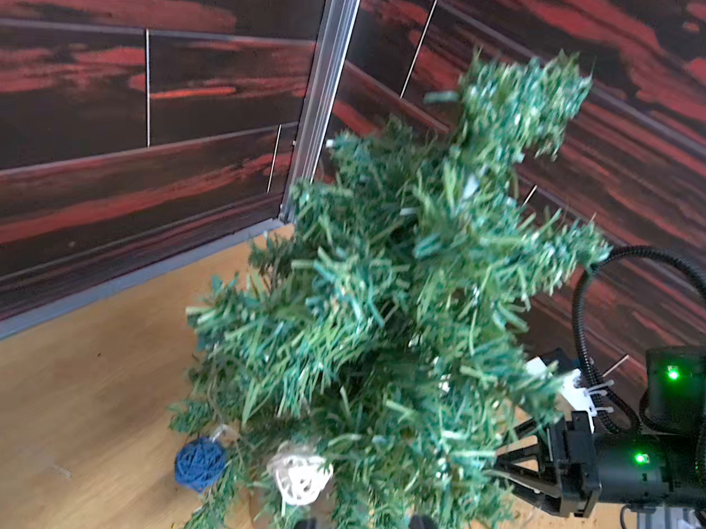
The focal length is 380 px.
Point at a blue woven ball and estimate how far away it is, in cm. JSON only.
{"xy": [202, 457], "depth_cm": 23.8}
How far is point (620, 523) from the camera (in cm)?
50.9
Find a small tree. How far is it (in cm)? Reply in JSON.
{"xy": [365, 357], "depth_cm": 18.3}
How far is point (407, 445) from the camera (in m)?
0.165
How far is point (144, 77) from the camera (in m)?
0.387
